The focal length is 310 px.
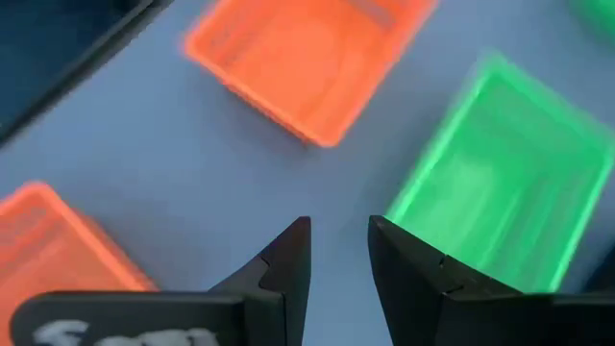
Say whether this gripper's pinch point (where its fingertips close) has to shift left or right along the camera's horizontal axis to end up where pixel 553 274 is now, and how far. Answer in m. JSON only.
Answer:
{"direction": "right", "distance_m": 0.139}

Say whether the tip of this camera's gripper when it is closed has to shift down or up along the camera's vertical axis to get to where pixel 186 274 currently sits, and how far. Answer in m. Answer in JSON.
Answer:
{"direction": "down", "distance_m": 0.054}

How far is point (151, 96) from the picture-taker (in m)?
0.244

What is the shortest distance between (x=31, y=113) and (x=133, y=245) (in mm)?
124

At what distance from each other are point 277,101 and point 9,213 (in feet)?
0.613

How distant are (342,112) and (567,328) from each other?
227 mm

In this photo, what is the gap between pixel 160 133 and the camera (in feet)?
0.787

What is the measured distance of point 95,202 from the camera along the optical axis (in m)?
0.224

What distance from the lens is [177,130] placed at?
24.2 cm

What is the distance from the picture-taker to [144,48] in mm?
251

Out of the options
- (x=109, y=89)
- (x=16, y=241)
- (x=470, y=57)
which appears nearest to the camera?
(x=16, y=241)

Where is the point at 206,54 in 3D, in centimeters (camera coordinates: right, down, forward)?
(-7.5, -8.7, 22.6)

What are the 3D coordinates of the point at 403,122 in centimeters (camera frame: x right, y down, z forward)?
(8.1, -4.5, 27.1)

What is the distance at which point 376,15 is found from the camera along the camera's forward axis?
283 millimetres

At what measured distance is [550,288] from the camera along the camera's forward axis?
0.186 meters

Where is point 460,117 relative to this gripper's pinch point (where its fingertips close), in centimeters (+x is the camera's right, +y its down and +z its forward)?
(8.9, -5.6, 9.5)

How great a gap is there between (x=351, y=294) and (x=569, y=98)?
0.284 meters

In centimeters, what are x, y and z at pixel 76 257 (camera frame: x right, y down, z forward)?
(-16.0, 5.7, 21.2)

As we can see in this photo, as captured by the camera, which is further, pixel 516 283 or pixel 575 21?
pixel 575 21

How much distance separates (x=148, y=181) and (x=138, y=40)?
0.117 meters

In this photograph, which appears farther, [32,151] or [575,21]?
[575,21]

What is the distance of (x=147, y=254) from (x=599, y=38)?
1.546ft

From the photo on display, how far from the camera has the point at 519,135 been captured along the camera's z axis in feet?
0.808

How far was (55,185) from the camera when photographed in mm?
222

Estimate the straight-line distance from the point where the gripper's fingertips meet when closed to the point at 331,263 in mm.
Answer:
140

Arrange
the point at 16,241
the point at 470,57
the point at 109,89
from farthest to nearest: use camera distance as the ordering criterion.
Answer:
the point at 470,57, the point at 109,89, the point at 16,241

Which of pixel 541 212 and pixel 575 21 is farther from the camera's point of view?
pixel 575 21
